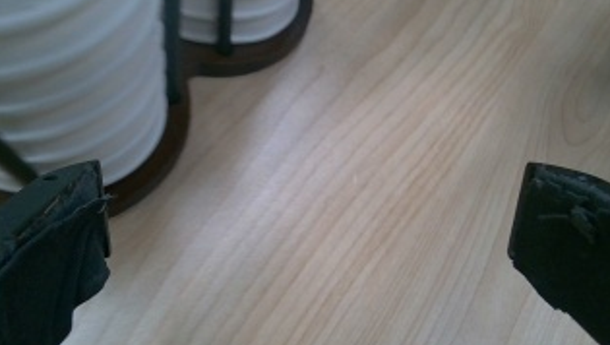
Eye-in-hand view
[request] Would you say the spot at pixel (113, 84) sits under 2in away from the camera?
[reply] No.
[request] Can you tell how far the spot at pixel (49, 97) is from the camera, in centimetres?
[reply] 10.3cm.
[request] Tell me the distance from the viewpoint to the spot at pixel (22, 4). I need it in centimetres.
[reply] 7.8cm.
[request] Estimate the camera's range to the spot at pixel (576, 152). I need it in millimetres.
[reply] 241mm.
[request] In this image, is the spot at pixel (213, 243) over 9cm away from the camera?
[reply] Yes.
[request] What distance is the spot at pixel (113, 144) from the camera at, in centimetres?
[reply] 13.9cm.
